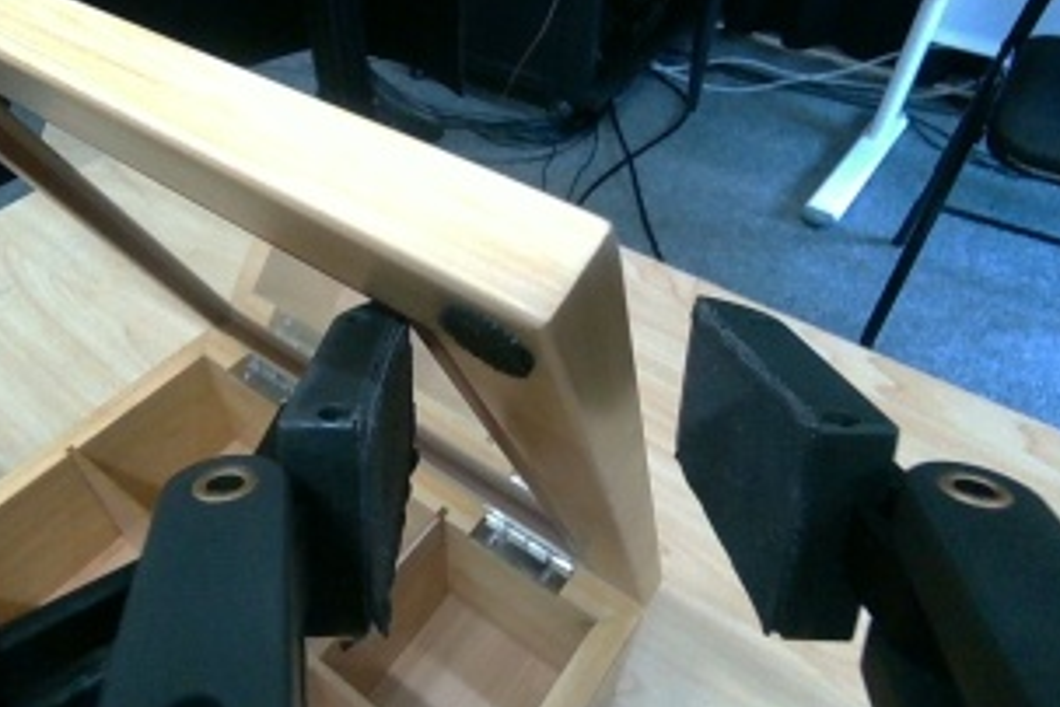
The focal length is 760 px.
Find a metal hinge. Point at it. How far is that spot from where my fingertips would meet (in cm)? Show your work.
Where the fingertips would meet: at (534, 369), depth ≈ 11.2 cm
Metal hinge: at (509, 540), depth ≈ 28.1 cm
Forward = object depth - fingertip depth = 28.1 - 11.2 = 16.9 cm
Right of the fingertips ≈ 0.4 cm
Down from the fingertips ≈ 7.3 cm
Distance = sqrt(forward^2 + right^2 + down^2) = sqrt(16.9^2 + 0.4^2 + 7.3^2) = 18.4 cm
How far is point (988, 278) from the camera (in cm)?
138.5
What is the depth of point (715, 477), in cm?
9.4
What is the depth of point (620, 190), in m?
1.588
